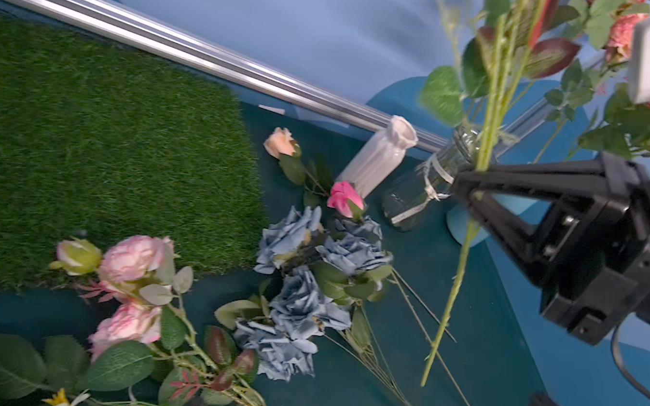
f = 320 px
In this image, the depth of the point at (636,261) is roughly 13 cm.
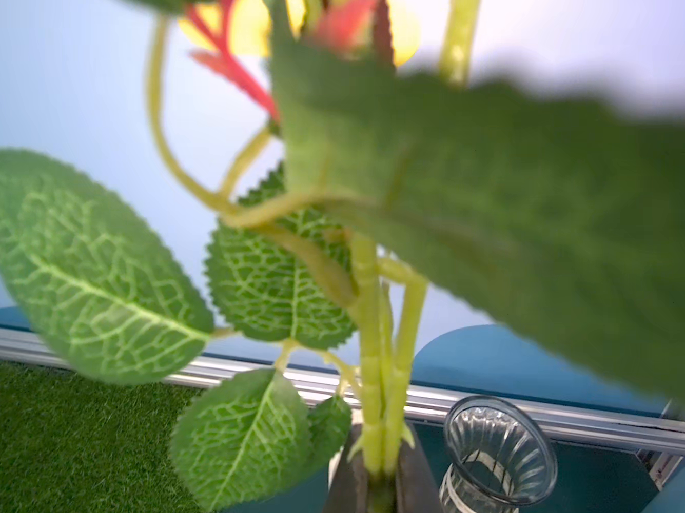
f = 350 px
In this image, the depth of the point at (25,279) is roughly 8 cm.
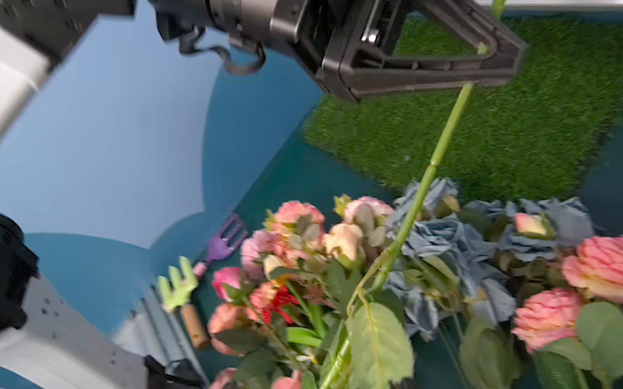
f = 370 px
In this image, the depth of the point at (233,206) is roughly 81 cm.
